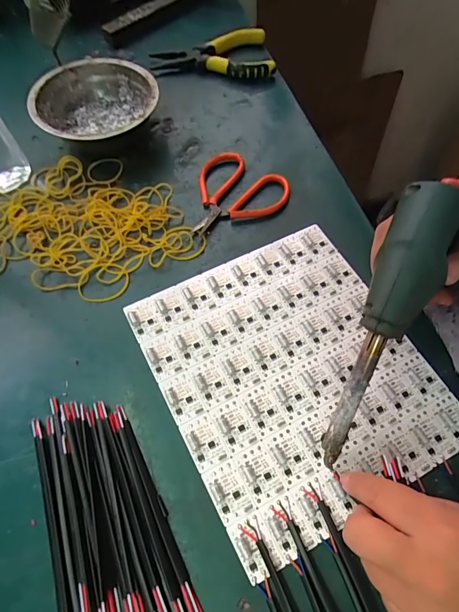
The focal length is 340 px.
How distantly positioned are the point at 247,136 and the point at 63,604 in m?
0.451

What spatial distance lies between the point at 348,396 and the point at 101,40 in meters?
0.524

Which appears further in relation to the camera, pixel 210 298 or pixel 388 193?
pixel 388 193

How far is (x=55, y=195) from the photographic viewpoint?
0.391 meters

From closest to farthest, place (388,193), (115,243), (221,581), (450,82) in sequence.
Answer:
(221,581) → (115,243) → (450,82) → (388,193)

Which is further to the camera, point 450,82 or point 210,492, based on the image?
point 450,82

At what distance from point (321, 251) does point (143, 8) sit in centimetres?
38.5

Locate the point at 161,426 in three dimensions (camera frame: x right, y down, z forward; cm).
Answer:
(-5.2, 9.5, 26.0)

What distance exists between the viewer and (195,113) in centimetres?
44.0

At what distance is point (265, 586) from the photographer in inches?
7.75

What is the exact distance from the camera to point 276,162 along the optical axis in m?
0.396

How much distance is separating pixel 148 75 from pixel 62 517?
423mm

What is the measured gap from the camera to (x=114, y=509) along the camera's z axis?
226 millimetres

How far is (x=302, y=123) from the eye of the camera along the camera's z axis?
1.380 feet

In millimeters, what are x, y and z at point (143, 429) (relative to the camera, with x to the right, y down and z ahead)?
(-65, 97, 259)

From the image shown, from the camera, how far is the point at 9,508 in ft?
0.769

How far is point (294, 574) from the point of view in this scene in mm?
200

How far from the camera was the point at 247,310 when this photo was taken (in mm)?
311

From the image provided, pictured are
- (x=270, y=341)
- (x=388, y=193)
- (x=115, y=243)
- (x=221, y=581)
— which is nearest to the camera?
(x=221, y=581)

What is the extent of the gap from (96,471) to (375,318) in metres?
0.217

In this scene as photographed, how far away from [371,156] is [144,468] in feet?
3.250

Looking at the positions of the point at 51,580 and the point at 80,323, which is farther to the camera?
the point at 80,323

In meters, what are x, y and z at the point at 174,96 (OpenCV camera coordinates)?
(-0.060, -0.235, 0.449)
